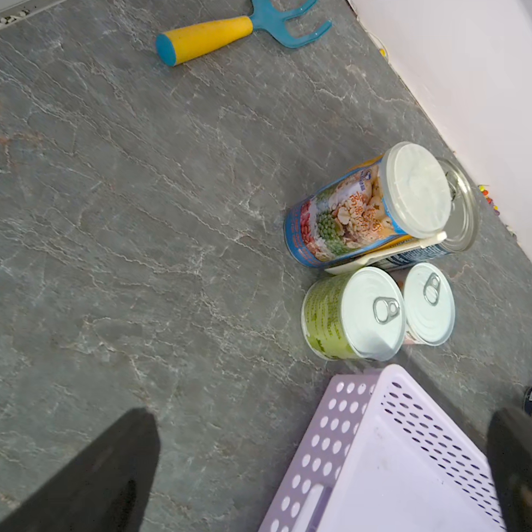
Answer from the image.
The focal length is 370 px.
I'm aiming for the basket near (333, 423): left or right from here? right
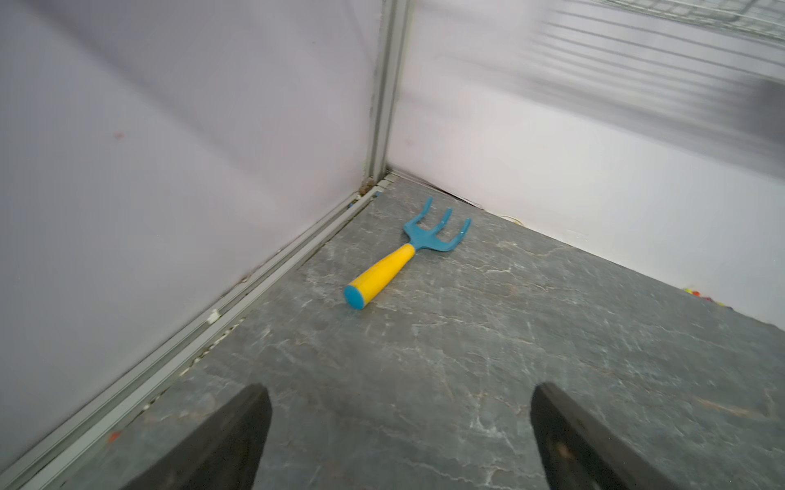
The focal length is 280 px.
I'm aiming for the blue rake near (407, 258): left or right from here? right
